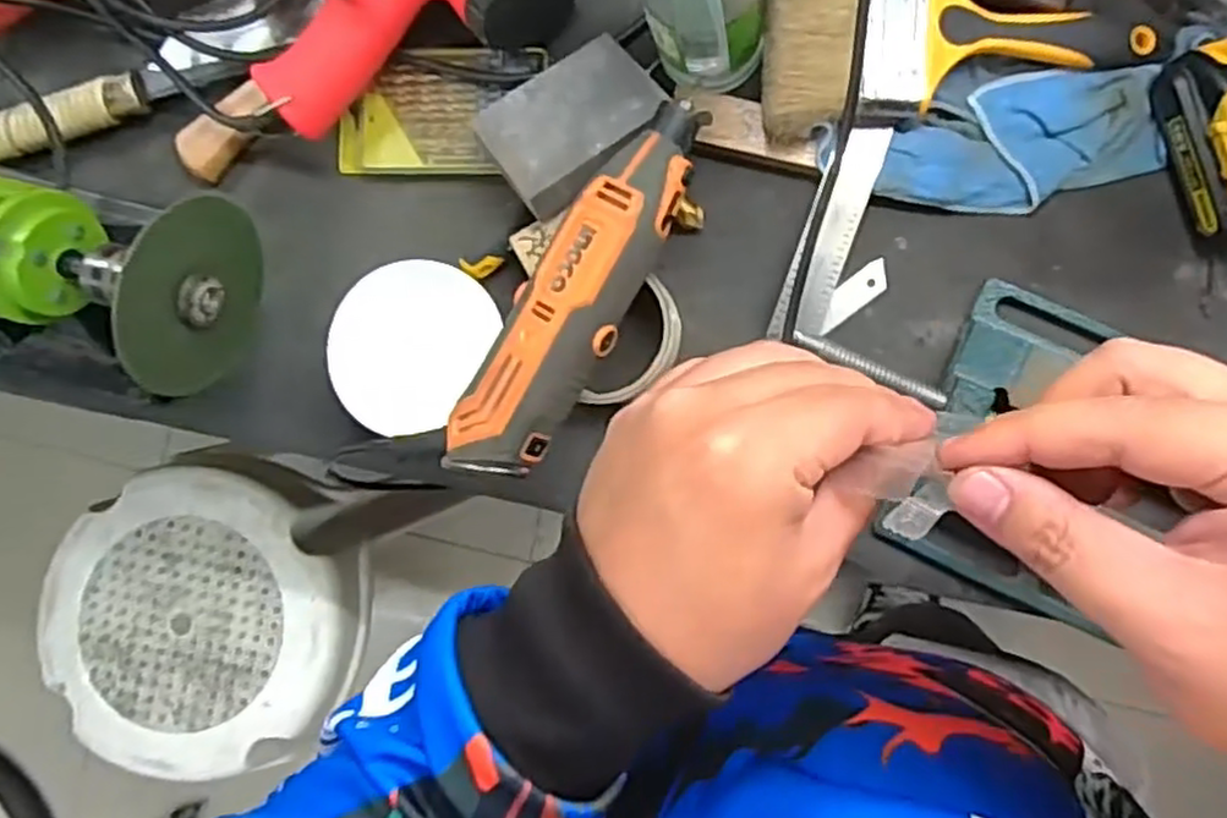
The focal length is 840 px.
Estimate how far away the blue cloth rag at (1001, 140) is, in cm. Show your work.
Edge pixels: (883, 163), (1166, 156)
Real size ≈ 16.6 cm
Size in the image = √((1166 − 883)² + (163 − 156)²) = 283 px
Depth = focal length × real size / size in the image = 840 × 16.6 / 283 = 49.3 cm
